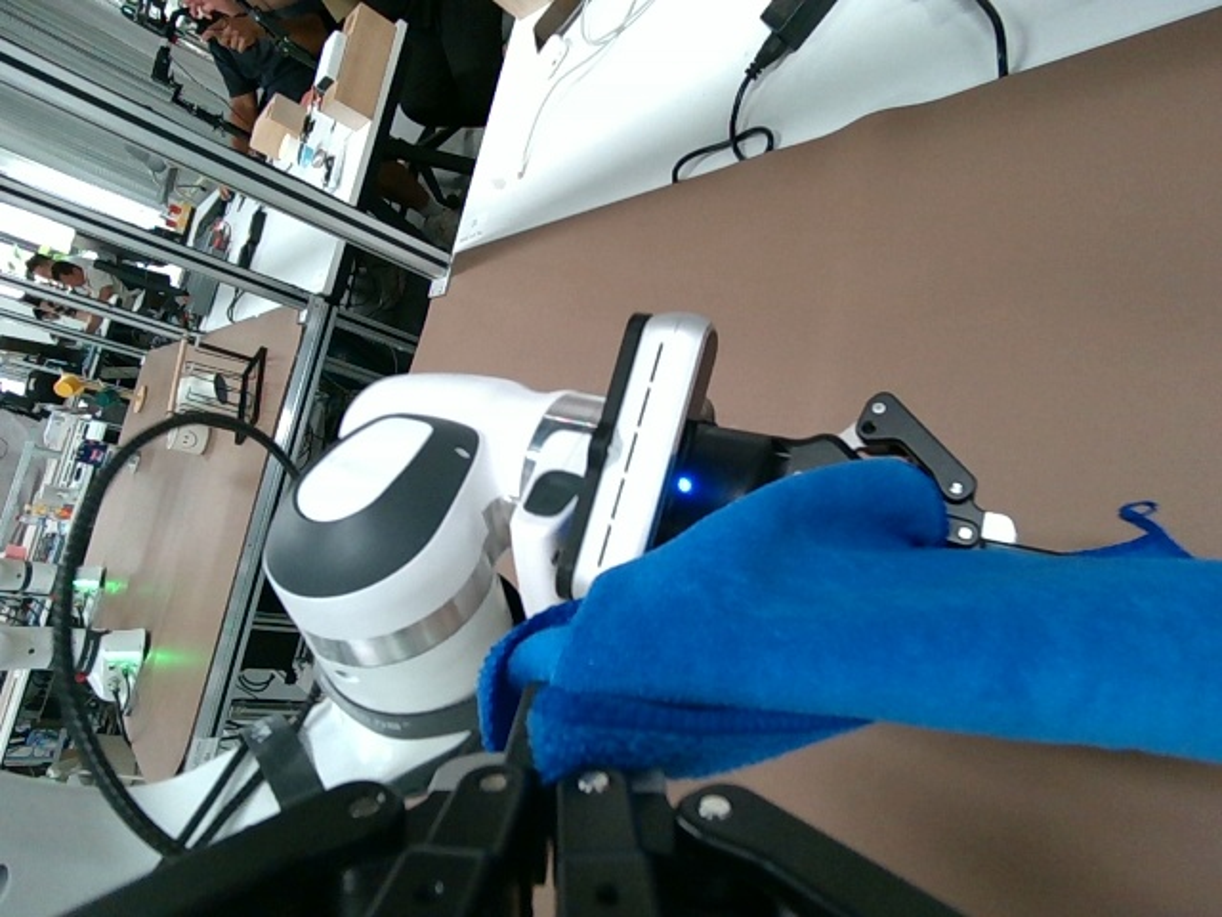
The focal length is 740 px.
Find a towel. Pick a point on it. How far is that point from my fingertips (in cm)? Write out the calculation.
Where the fingertips would meet: at (567, 730), depth ≈ 16.4 cm
Towel: at (917, 614), depth ≈ 14.8 cm
Ahead = object depth - fingertip depth = 14.8 - 16.4 = -1.6 cm
Right of the fingertips ≈ 7.1 cm
Down from the fingertips ≈ -2.9 cm
Straight-line distance = √(ahead² + right² + down²) = √((-1.6)² + 7.1² + (-2.9)²) = 7.8 cm
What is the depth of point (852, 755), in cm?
49.4
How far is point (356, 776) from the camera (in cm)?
31.1
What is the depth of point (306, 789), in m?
0.301
